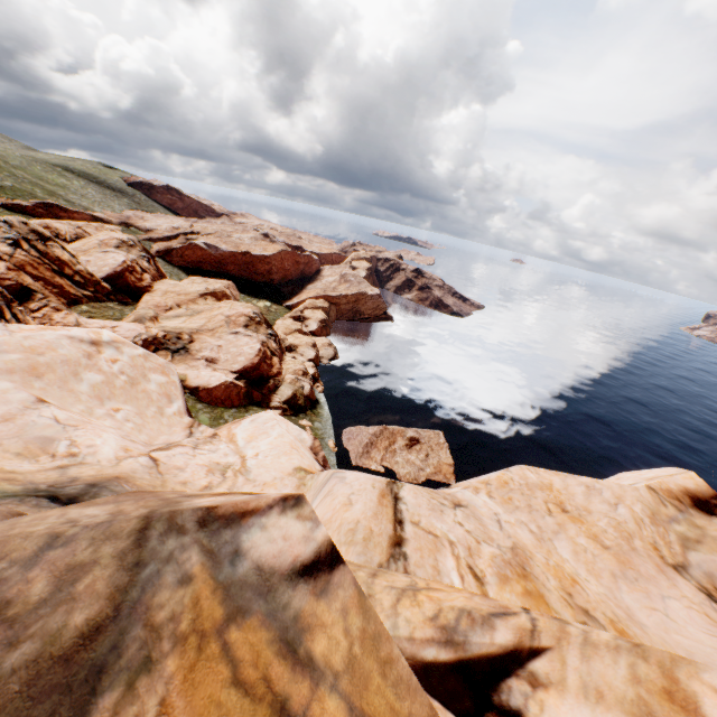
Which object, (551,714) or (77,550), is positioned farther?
(551,714)

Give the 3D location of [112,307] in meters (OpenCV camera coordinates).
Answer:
(-31.96, -6.63, 46.59)

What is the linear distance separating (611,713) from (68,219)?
86017 millimetres

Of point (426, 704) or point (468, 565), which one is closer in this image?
point (426, 704)

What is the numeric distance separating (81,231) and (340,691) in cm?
7620

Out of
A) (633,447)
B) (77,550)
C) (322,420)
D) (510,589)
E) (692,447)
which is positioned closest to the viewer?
(77,550)

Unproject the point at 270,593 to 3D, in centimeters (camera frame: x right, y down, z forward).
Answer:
(-92, 245, 374)

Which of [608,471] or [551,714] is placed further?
[608,471]

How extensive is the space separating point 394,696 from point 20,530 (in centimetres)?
414

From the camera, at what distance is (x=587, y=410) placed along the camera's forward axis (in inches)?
2630

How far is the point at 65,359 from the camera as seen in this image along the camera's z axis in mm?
12758

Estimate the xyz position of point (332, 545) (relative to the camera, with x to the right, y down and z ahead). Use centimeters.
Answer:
(-33, 237, 455)

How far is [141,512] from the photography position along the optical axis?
13.1 ft

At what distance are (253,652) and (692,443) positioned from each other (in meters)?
86.4

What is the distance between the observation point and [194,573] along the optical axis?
3500 mm

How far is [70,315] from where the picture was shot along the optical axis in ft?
127

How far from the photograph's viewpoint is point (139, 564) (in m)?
3.38

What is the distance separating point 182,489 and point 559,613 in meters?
9.42

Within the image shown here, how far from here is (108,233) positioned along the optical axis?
185 ft

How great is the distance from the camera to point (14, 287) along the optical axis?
36.8 metres

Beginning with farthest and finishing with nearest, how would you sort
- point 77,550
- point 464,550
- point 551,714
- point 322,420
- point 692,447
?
point 692,447 > point 322,420 > point 464,550 > point 551,714 > point 77,550

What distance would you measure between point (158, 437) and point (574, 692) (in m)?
13.5

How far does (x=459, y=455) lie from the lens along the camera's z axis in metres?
46.2
